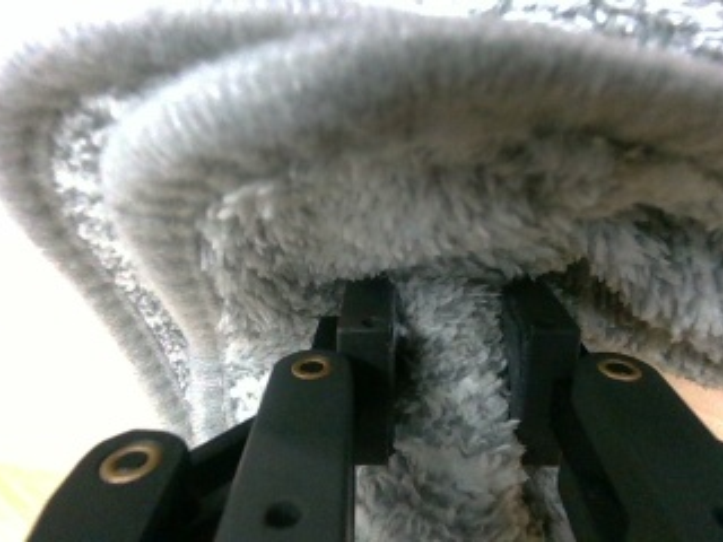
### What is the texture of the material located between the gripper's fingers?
Soft and fluffy, with a deep pile

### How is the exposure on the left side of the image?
Overexposed, appearing almost white

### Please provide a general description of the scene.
A folded grey cloth with a plush surface and a stitched border fills much of the view. The two black fingers of a gripper, fitted with brass-coloured rings at their joints, are positioned around a bunched part of the cloth. The surface behind appears pale and is very bright on the left, with light wood tones visible near the edges.

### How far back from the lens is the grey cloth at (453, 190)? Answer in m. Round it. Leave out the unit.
0.08

